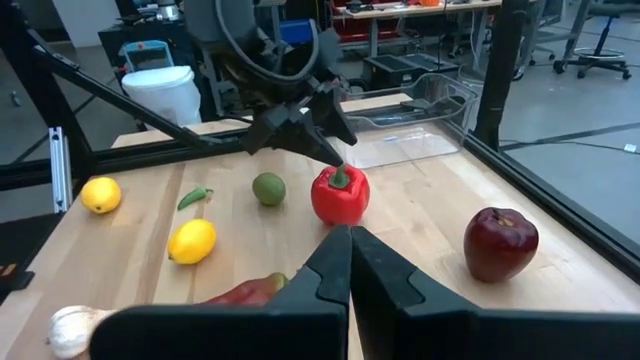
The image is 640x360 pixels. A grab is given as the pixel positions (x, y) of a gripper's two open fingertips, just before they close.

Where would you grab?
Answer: [[166, 270], [221, 229]]

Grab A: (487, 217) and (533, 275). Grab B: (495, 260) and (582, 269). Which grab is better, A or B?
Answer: A

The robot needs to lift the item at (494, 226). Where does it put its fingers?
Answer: [[464, 226], [529, 267]]

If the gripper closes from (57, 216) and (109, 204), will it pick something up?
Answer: No

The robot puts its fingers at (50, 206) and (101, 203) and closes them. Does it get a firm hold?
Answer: No

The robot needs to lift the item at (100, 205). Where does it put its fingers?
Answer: [[77, 202], [129, 197]]

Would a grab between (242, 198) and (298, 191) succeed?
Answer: Yes

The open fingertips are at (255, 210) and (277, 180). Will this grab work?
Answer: Yes

